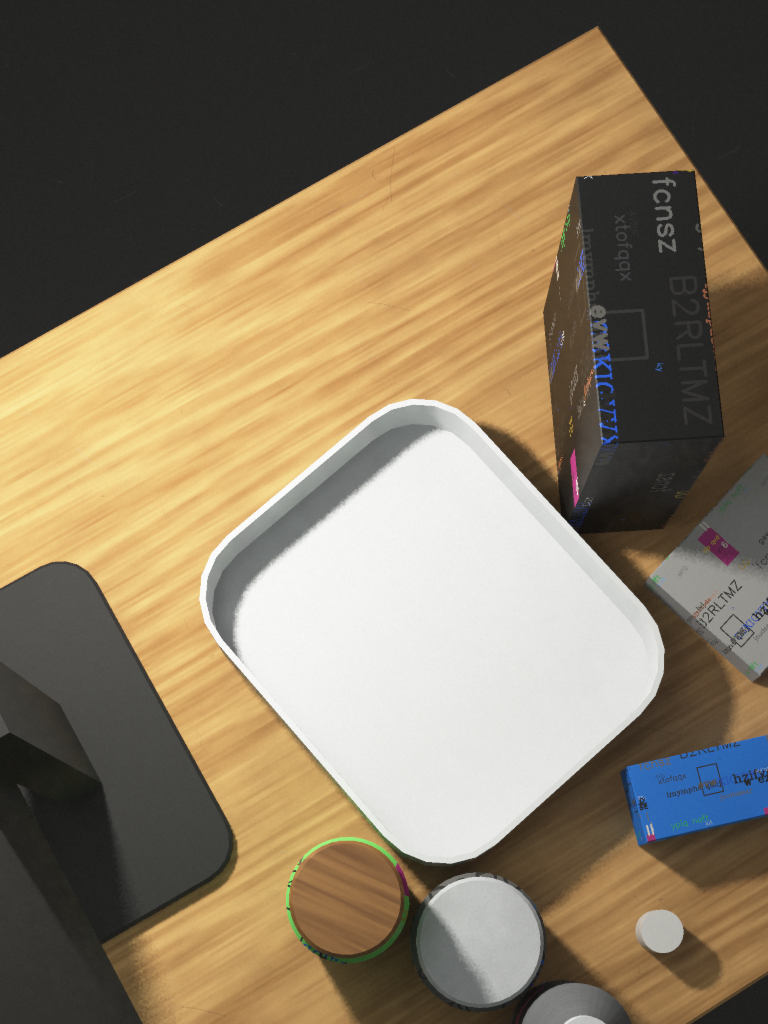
- Does the jar @ (x=347, y=900) appear closer to the camera than the tray @ (x=431, y=631) in this picture? Answer yes or no.
- Yes
- Depth reading at the box @ (x=725, y=574)? Answer in a sentence.
- The distance from the camera to the box @ (x=725, y=574) is 1089 millimetres.
- how far away is the spot at (x=708, y=90) from the camera in this shot
Answer in a sentence.
- In this image, the depth of the spot at (x=708, y=90) is roughly 2201 millimetres.
- what is distance of the cylinder @ (x=659, y=931) to the camera
Answer in a sentence.
- Judging by eye, the cylinder @ (x=659, y=931) is 1043 millimetres from the camera.
- What distance separates the spot at (x=475, y=348) from the camera? Answer in a sentence.
- The distance from the camera to the spot at (x=475, y=348) is 1152 millimetres.
